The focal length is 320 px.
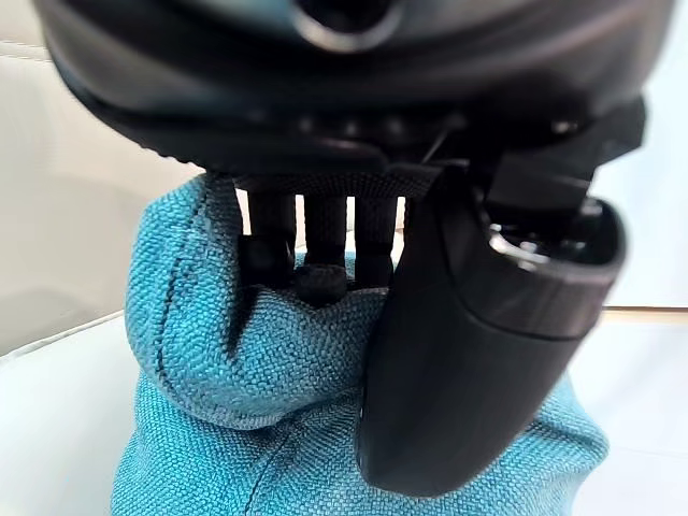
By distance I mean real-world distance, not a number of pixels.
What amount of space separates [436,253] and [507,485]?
65mm

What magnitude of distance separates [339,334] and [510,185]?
4.3cm

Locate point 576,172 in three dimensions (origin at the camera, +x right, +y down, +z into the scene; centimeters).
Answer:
(3.5, -1.6, 5.0)

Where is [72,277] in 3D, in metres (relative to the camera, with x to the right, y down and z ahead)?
(-0.202, 0.003, 0.227)

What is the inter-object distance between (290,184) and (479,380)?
57 mm

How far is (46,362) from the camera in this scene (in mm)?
204

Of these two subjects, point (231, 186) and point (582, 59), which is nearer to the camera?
point (582, 59)

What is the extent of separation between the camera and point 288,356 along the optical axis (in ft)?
0.212

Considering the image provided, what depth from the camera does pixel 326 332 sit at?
0.067 meters

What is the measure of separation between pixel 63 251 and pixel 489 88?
0.935ft

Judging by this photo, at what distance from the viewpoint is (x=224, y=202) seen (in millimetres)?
68

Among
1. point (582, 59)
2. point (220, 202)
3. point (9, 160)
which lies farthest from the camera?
point (9, 160)

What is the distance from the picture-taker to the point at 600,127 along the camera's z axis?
4.8 centimetres

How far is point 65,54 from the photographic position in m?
0.044

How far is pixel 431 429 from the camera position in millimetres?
61

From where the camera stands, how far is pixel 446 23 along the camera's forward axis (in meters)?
0.040

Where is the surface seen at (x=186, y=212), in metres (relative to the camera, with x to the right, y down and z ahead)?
(-0.034, -0.012, 0.065)

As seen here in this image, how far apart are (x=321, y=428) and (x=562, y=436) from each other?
0.208 feet

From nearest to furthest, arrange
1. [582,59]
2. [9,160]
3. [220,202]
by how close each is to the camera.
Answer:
[582,59] → [220,202] → [9,160]

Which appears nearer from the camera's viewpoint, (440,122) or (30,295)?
(440,122)

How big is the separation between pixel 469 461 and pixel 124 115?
0.281ft

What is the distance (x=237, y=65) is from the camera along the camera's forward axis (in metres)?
0.044
